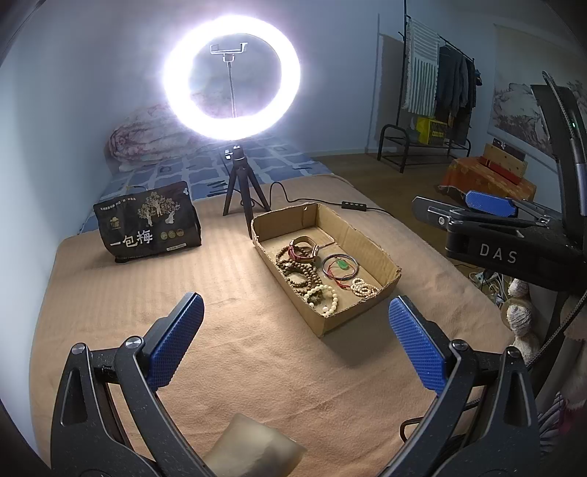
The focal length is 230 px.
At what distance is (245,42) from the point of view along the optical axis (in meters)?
0.301

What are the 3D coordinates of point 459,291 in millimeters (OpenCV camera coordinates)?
(343, 125, 367)

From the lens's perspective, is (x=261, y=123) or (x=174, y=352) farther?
(x=261, y=123)

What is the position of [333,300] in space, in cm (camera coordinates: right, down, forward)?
(6.3, 11.2, 35.0)

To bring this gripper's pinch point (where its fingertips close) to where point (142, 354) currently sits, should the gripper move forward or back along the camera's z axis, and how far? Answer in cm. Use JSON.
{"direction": "back", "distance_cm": 7.4}

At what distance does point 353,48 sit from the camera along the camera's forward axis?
4.826 feet

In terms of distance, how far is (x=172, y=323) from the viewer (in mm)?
76

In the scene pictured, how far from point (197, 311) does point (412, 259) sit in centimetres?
47.0

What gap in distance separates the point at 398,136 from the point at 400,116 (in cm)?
23.2

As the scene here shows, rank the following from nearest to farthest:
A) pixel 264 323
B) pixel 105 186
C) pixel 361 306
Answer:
pixel 361 306, pixel 264 323, pixel 105 186

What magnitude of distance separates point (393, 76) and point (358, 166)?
1143 mm

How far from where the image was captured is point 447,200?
4.635ft

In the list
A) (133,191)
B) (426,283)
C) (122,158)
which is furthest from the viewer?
(122,158)

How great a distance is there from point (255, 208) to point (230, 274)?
9.65 inches

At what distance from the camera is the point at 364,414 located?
0.688 feet

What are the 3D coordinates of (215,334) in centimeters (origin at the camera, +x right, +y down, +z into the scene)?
(-12.0, 15.8, 30.6)

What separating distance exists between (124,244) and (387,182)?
1.665 meters

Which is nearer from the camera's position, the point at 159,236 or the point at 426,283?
the point at 426,283

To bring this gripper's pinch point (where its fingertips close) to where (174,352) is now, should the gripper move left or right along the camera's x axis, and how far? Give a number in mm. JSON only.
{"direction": "left", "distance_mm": 47}

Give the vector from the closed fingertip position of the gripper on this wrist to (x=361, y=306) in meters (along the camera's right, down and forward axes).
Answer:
(0.096, 0.073, 0.173)

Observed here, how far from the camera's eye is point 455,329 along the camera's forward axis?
0.977 feet

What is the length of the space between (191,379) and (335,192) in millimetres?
628

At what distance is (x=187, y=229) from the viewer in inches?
17.36

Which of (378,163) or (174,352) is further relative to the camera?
(378,163)

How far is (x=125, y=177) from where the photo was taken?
88.2cm

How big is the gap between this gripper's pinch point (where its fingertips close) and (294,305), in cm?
24.4

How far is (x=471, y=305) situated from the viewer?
335 mm
